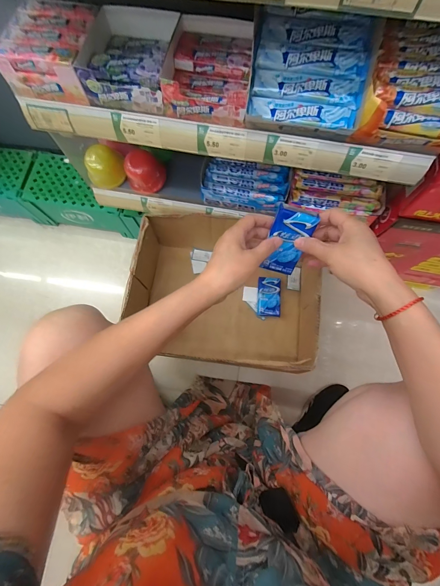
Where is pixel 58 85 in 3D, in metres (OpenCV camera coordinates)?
(-0.219, -0.281, 0.374)

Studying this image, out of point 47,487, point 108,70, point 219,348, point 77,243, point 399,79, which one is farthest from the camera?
point 77,243

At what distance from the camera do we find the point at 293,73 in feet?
1.114

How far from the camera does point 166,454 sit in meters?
0.394

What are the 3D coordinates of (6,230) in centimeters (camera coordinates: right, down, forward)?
(-63.0, -18.4, 81.9)

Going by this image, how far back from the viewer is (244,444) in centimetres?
45.8

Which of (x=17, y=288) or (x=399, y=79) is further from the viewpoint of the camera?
(x=17, y=288)

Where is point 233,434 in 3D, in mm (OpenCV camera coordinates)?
(27, 276, 537)

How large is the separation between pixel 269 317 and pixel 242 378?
18.4 cm

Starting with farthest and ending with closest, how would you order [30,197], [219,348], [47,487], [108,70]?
[30,197] > [219,348] > [108,70] > [47,487]

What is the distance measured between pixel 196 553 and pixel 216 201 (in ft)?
1.688

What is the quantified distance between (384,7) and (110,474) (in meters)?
0.551

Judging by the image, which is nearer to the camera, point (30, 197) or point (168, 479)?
point (168, 479)

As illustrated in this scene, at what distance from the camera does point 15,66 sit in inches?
14.25

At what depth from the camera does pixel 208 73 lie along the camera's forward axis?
0.377 m

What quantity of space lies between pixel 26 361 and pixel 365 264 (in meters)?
0.385

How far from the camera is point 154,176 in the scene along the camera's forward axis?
0.560 metres

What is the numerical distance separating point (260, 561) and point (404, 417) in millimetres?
195

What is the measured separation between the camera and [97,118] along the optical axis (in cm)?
40.5

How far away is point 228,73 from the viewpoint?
37.0 centimetres

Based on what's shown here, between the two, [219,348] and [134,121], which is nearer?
[134,121]

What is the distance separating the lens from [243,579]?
0.694 feet

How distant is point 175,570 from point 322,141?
1.543ft
